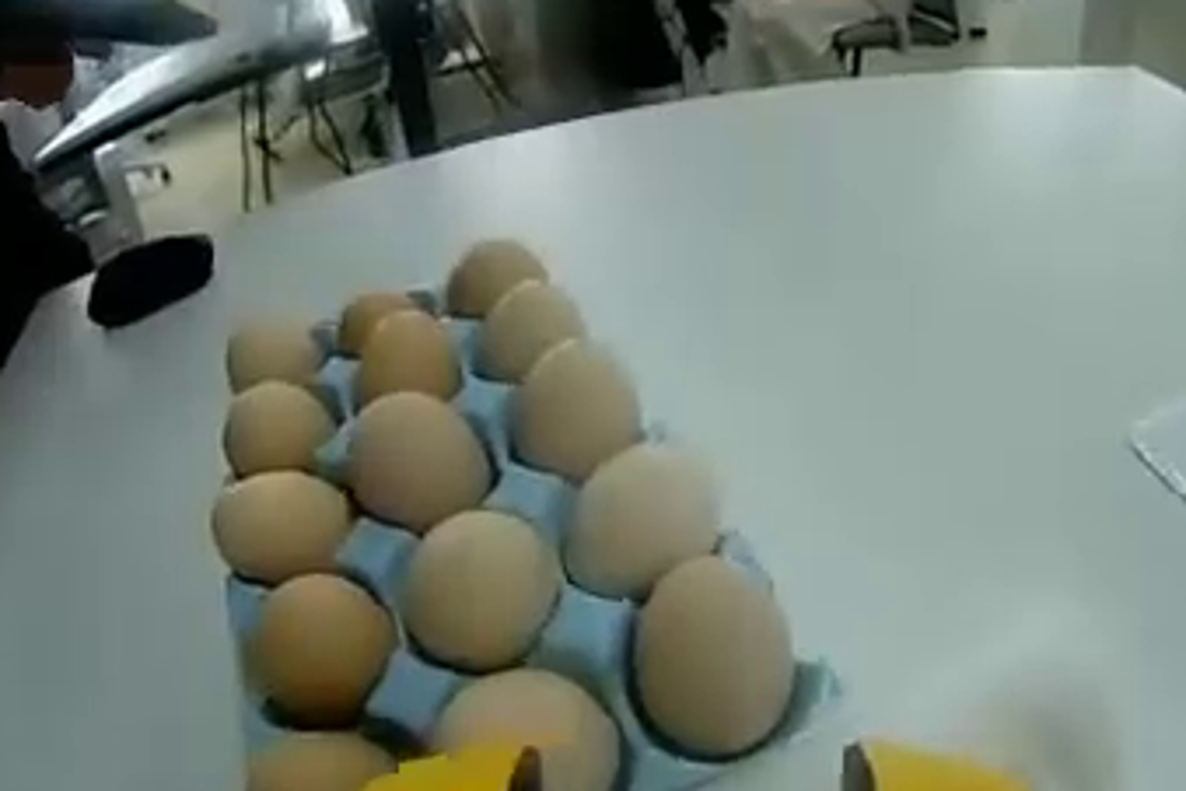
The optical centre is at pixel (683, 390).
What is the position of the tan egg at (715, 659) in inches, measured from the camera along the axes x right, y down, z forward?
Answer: 0.2, 2.3, 6.3
